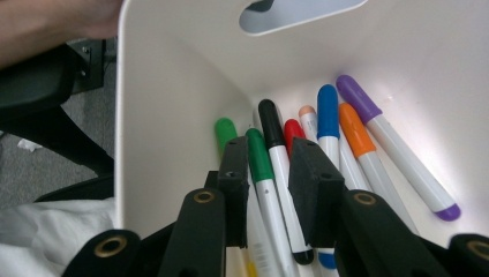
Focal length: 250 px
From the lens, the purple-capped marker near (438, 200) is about 178 mm away.
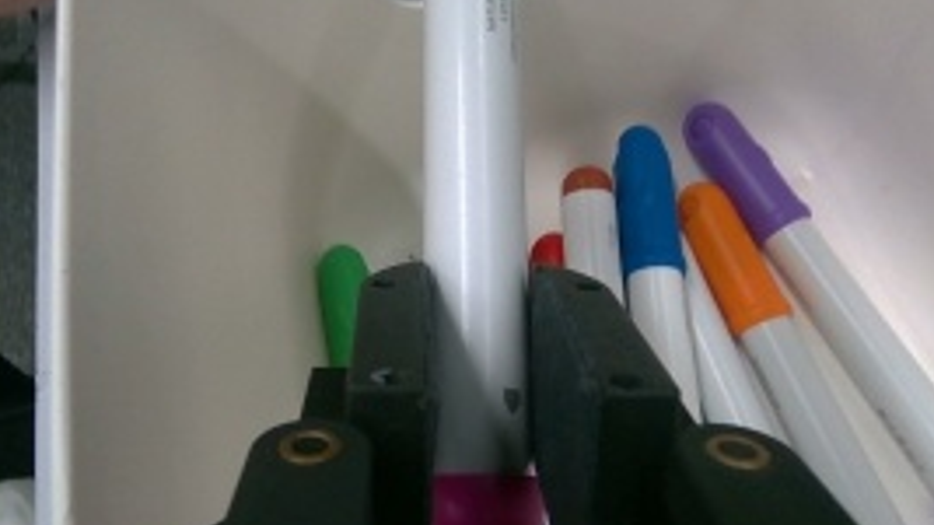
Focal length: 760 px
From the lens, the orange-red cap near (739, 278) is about 209 mm away.
